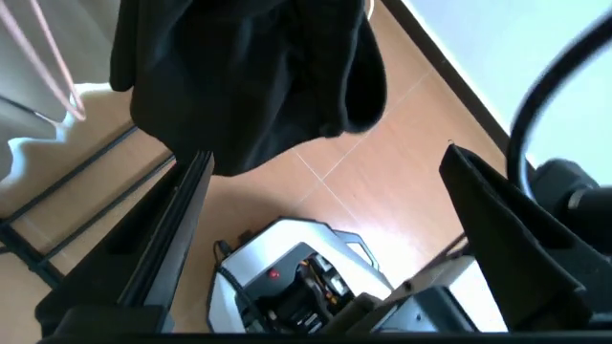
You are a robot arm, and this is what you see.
Which one is less deep in the scene, the spot at pixel (557, 39) or the spot at pixel (17, 255)? Answer: spot at pixel (17, 255)
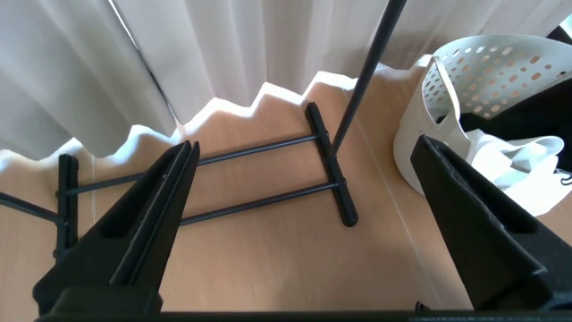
Which one is less deep in the scene, the spot at pixel (107, 87) or the spot at pixel (120, 41)? Answer: spot at pixel (120, 41)
